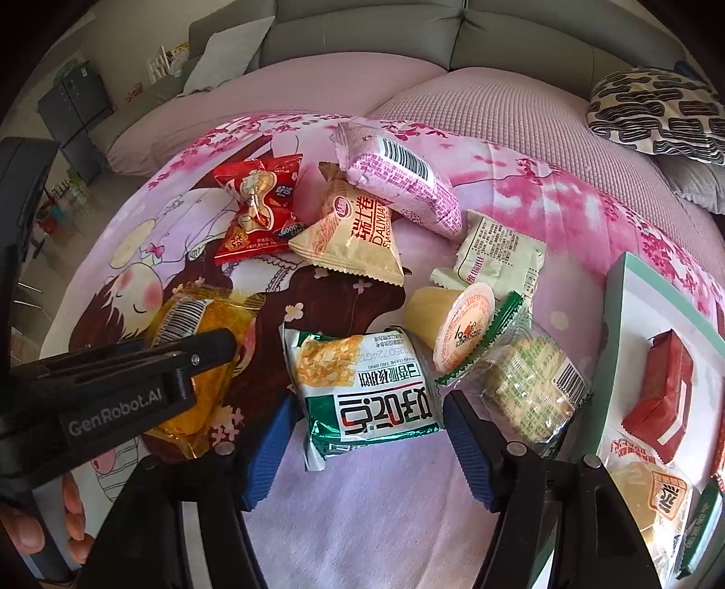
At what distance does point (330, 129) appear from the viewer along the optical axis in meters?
0.266

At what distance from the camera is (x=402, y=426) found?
106mm

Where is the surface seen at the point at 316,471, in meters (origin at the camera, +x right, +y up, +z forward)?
(-0.025, -0.075, 0.123)

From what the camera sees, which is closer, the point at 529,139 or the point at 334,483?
the point at 334,483

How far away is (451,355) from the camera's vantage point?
0.119 meters

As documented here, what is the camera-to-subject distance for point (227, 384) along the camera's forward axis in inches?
5.69

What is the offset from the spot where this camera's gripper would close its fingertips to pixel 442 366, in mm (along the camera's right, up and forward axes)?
(32, 16, -11)

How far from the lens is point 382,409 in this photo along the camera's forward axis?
0.109 metres

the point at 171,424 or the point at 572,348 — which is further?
the point at 572,348

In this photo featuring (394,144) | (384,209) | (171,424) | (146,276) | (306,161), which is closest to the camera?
(171,424)

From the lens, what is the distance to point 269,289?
0.567 ft

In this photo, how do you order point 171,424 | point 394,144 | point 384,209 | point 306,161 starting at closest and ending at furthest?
point 171,424
point 394,144
point 384,209
point 306,161

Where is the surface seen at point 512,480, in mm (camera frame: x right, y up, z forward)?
(41, -46, 62)

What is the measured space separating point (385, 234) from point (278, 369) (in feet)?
0.313

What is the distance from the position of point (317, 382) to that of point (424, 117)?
0.360m

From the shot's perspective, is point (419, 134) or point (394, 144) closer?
point (394, 144)

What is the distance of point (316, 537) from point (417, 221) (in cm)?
19.8

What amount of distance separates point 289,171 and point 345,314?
0.364 ft

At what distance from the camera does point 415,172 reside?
135mm

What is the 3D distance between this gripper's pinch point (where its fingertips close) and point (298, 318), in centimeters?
6.5

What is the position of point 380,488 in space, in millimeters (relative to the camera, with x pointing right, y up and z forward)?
(6, -81, 117)

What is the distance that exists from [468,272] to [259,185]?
141 mm

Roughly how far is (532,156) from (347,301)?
0.914 ft

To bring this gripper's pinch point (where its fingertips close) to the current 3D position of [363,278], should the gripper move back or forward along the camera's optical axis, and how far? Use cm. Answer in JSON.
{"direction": "forward", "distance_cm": 3.9}

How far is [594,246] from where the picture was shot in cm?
16.5

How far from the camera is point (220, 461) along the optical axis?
0.068 m

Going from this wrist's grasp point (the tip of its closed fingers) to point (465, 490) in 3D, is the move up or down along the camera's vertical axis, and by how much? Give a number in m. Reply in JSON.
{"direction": "down", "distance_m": 0.046}
